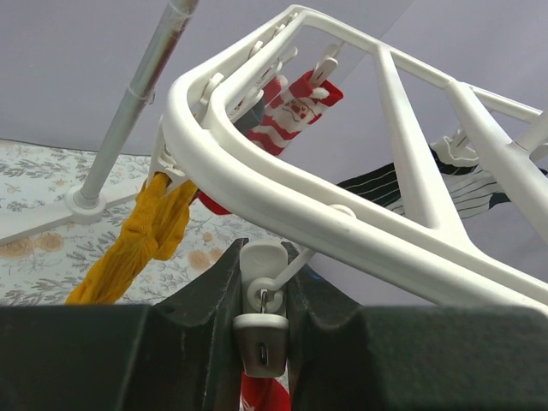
From this vantage point, how far off is the white clip at (265, 267)?
[A] 77 mm
[B] 35 mm
[C] 52 mm
[D] 114 mm
D
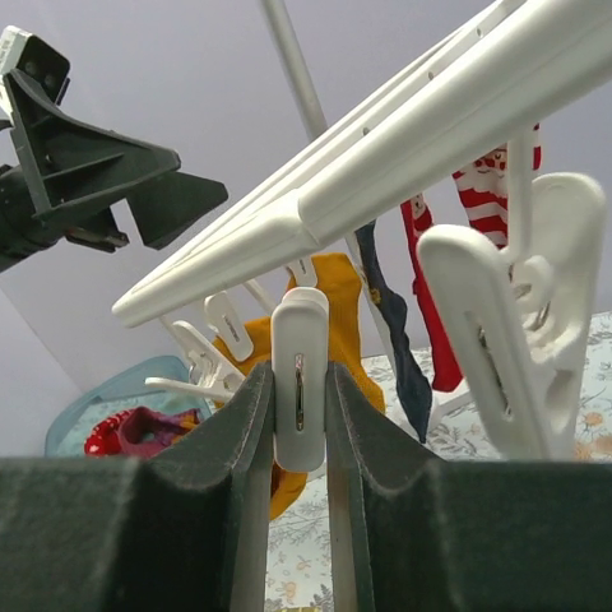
From this vantage point, how far off is the white plastic clip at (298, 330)?
[A] 128 mm
[B] 45 mm
[C] 75 mm
A
